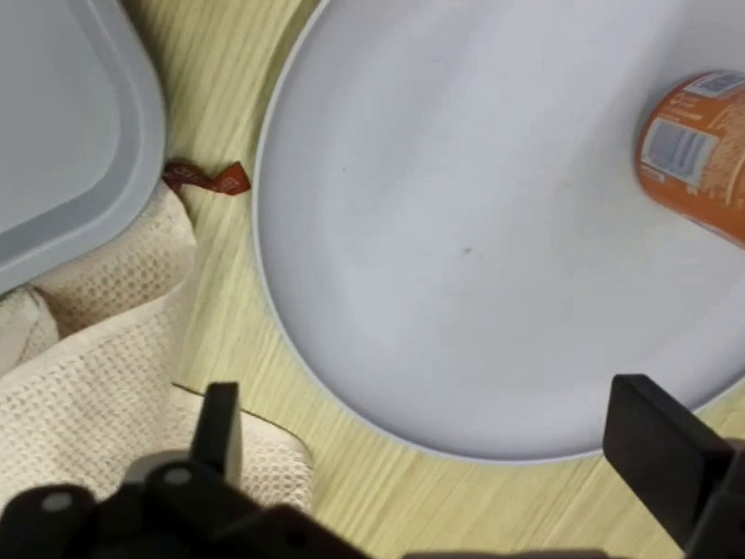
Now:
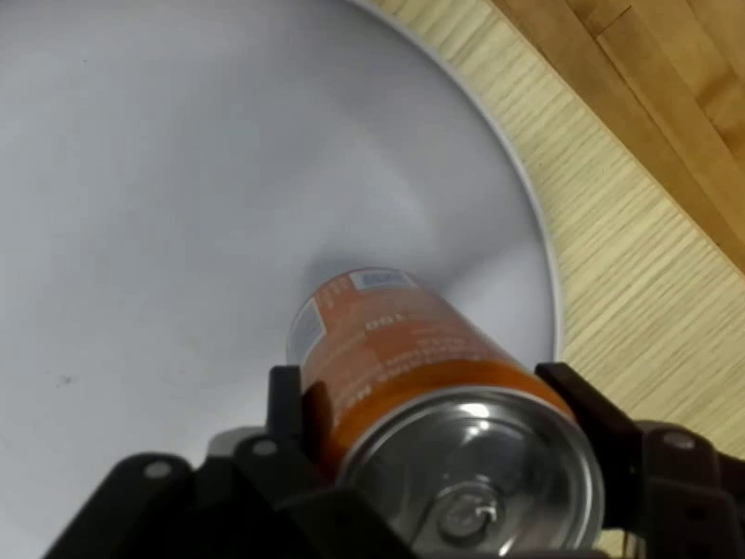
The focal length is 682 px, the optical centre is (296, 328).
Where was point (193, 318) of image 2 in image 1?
[560, 167]
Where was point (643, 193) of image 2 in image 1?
out of view
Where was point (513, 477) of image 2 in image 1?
out of view
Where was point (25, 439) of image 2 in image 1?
[440, 308]
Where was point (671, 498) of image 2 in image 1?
on the gripper
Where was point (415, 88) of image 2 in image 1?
out of view
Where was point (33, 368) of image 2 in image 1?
[437, 251]
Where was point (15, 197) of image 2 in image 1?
[403, 118]
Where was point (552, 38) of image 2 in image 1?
out of view
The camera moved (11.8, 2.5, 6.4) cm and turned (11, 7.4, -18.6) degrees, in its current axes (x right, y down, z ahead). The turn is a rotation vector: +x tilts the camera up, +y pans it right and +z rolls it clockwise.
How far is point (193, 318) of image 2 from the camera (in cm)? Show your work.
In image 1: (560, 167)
Lens distortion: small
Corrected for the turn = (560, 167) rotated by (-11, -7.4, 18.6) degrees = (476, 376)
Disparity in x = 476 - 193 = 283 px
Pixels from centre = 476 - 296 = 180 px
Depth = (focal length * move right - pixels from centre * move ahead) / disparity = (682 * 11.8 - 180 * 6.4) / 283 = (8047.6 - 1152) / 283 = 6895.6 / 283 = 24.4 cm
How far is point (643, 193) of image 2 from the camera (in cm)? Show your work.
In image 1: out of view, so can't triangulate
Depth by eye ~ 23.9 cm
